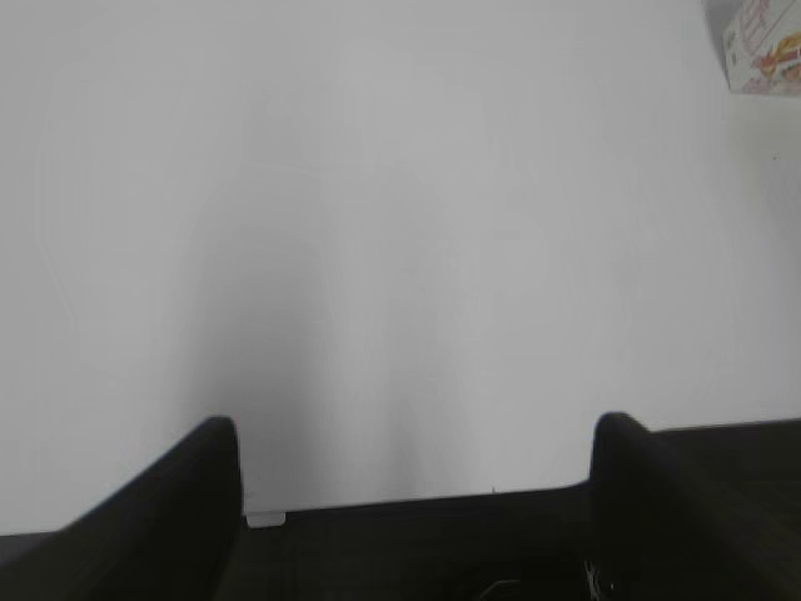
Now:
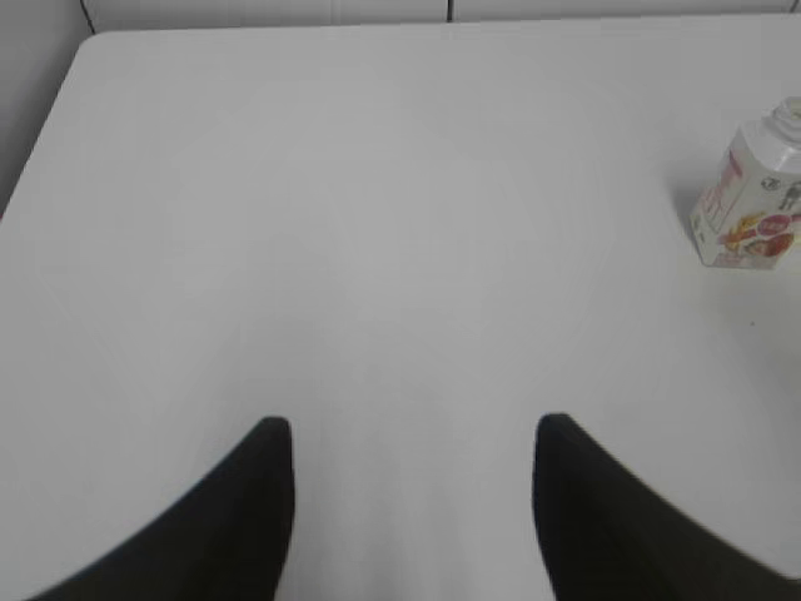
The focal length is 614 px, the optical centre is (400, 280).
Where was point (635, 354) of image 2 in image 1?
[645, 196]
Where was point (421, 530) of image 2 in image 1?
[415, 380]
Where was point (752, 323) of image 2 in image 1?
[776, 159]
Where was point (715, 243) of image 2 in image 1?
[748, 66]
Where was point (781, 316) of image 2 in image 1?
out of view
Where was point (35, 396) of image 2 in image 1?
[1, 247]
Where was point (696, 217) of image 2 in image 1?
[731, 34]
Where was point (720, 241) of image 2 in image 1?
[755, 64]
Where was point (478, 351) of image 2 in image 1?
[477, 195]
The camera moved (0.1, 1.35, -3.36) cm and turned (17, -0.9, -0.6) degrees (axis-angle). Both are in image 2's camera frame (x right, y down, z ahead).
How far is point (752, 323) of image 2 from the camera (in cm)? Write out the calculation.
In image 1: (776, 159)
Lens distortion: small
With the camera's turn undone = (776, 159) rotated by (-17, 0.9, 0.6) degrees = (785, 347)
Disparity in x = 785 - 752 = 33 px
Pixels from centre = 785 - 400 = 385 px
Depth = (focal length · move right - pixels from centre · move ahead) / disparity = (614 · 0.1 - 385 · (-3.36)) / 33 = (61.4 - (-1293.6)) / 33 = 1355 / 33 = 41.1 cm
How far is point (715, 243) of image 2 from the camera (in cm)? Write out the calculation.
In image 1: (748, 66)
Lens distortion: small
With the camera's turn undone = (748, 66) rotated by (-17, 0.9, 0.6) degrees = (743, 259)
Disparity in x = 743 - 715 = 28 px
Pixels from centre = 743 - 400 = 343 px
Depth = (focal length · move right - pixels from centre · move ahead) / disparity = (614 · 0.1 - 343 · (-3.36)) / 28 = (61.4 - (-1152.48)) / 28 = 1213.88 / 28 = 43.4 cm
